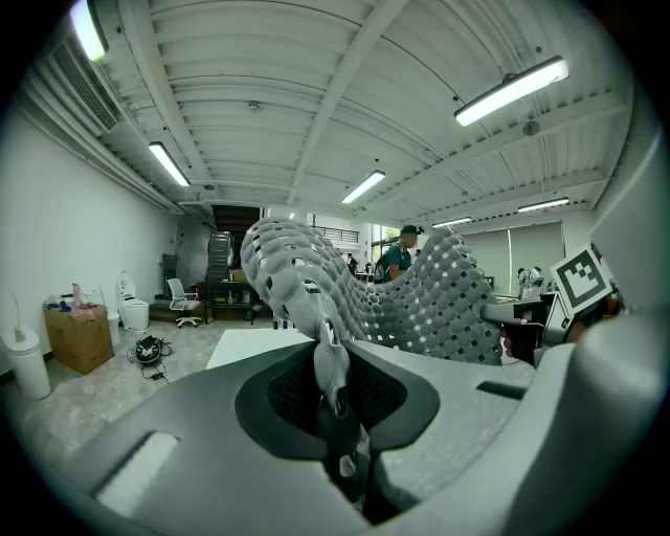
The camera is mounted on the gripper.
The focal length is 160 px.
How big is the depth gap between the spot at pixel (417, 193) and the spot at pixel (343, 168)? -> Approximately 2.1 feet
From where the camera sits, does the spot at pixel (220, 211) lie nearer than the spot at pixel (392, 170)? Reply YES or NO. -> NO
How far does the spot at pixel (229, 199) lie from the point of view of this shot? -> Approximately 10.2 feet
Please tell me the depth of the spot at pixel (330, 176) as seen from the camera. -> Approximately 8.8 feet
In this picture, how far from the camera is the spot at pixel (347, 197)? -> Approximately 9.4 feet
How far is the spot at pixel (343, 168) from the spot at pixel (347, 197)? -> Approximately 1.9 feet
